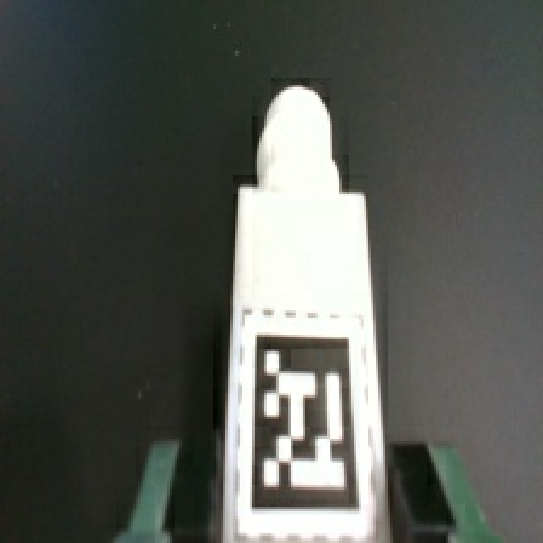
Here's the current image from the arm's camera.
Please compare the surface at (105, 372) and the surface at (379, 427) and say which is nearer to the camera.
Looks like the surface at (379, 427).
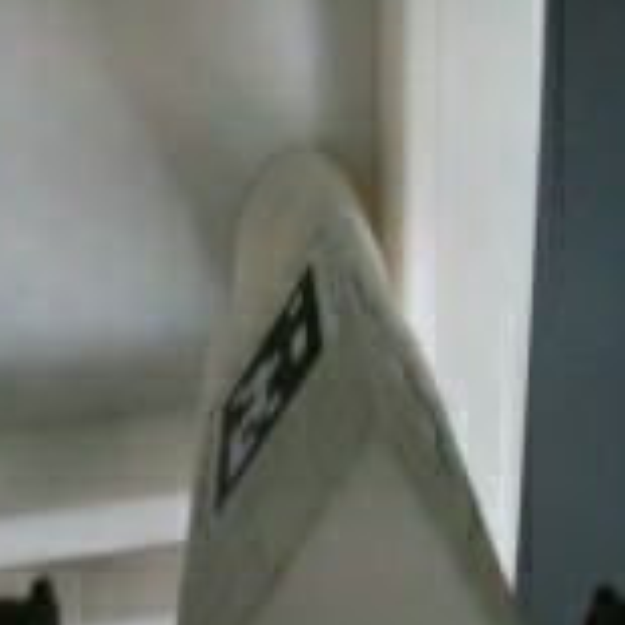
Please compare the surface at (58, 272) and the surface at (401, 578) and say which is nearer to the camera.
Looks like the surface at (401, 578).
